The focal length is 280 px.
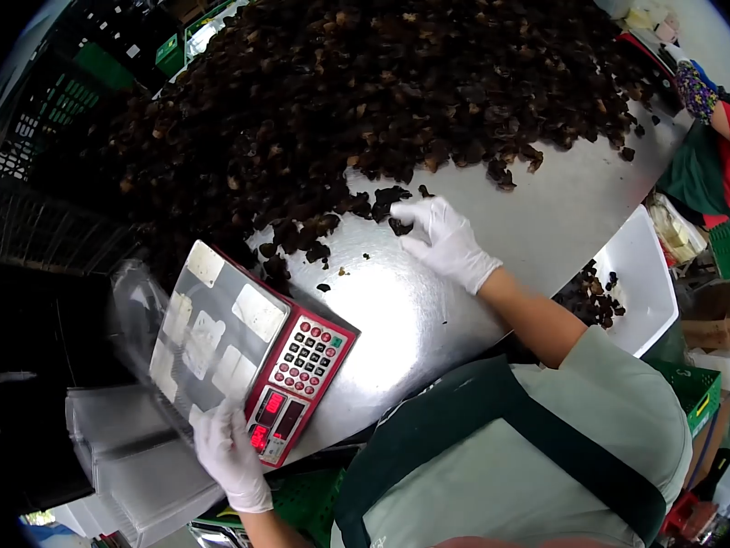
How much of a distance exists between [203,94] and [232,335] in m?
0.432

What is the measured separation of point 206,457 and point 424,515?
0.781 ft

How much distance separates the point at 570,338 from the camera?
0.306 metres

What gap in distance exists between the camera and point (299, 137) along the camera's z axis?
44.5 cm

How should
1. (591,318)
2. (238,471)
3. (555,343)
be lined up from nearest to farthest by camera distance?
(238,471), (555,343), (591,318)

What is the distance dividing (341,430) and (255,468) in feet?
0.638

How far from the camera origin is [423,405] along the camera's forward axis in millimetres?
280

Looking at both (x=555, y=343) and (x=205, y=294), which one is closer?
(x=555, y=343)

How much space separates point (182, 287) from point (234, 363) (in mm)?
162

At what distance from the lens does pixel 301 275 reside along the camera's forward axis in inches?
18.80

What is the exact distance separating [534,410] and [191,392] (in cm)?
47.9

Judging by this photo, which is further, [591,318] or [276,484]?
[591,318]

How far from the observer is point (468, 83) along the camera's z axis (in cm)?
37.7

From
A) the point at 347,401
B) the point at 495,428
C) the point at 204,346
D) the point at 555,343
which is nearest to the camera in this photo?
the point at 495,428

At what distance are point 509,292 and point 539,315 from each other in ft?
0.184

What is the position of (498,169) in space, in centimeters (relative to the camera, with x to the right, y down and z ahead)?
(22.3, -17.8, 41.1)

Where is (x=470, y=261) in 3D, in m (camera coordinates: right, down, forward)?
(0.135, -0.017, 0.343)

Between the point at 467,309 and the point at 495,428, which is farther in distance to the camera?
the point at 467,309

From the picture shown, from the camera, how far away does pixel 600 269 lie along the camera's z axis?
2.468 feet

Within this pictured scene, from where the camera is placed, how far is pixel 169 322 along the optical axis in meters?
0.393

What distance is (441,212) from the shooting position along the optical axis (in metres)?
0.352

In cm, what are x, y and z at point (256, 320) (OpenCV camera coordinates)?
(-15.0, 6.4, 36.6)

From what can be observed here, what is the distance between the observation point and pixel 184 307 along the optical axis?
15.43 inches
